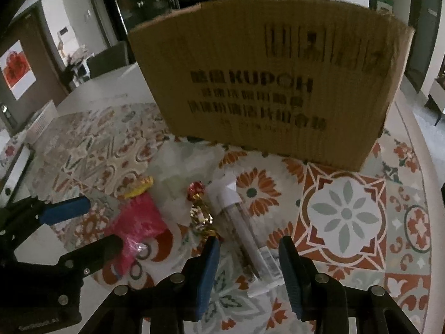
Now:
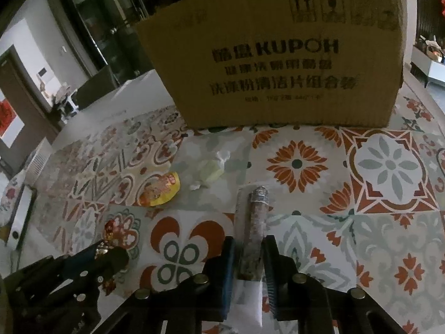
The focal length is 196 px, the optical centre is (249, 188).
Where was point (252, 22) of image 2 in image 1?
[226, 49]
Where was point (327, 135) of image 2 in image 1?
[292, 169]
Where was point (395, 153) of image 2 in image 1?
[357, 202]
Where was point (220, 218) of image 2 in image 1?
[174, 229]
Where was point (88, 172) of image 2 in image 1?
[81, 150]
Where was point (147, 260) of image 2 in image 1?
hidden
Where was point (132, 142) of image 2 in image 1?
[123, 131]
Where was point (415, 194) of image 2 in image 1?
[363, 249]
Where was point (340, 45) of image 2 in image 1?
[314, 85]
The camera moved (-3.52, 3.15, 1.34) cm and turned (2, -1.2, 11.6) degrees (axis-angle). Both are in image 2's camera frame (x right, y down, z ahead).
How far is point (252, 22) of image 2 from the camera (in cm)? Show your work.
Match in image 1: (226, 49)
Lens distortion: too large to triangulate
Estimated depth: about 10.5 cm
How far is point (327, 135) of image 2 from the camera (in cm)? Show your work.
Match in image 1: (292, 169)
Lens distortion: too large to triangulate
Estimated depth: about 18.0 cm
